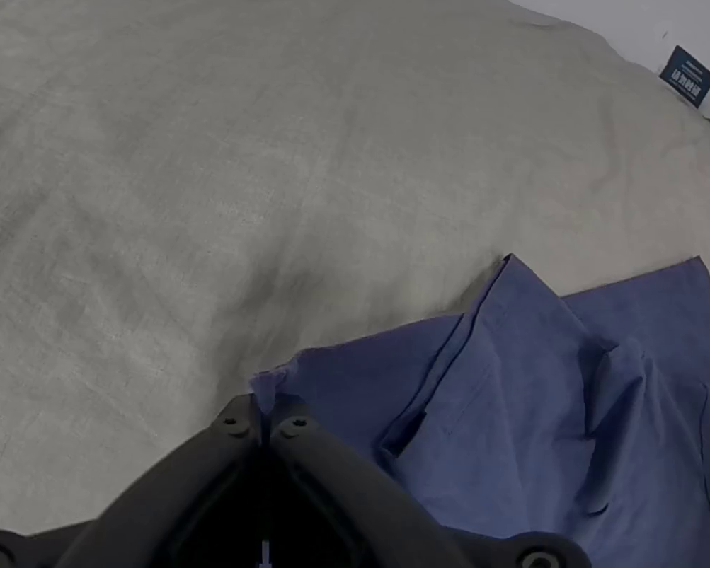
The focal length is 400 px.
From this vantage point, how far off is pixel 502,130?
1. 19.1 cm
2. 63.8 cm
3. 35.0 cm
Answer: 3. 35.0 cm
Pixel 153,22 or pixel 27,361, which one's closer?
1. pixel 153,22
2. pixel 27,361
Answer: 2. pixel 27,361
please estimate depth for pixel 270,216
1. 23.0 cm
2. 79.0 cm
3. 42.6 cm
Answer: 1. 23.0 cm
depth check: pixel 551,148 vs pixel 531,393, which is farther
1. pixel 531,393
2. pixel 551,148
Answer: 2. pixel 551,148
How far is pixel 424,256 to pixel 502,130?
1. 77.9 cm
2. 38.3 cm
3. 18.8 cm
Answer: 3. 18.8 cm
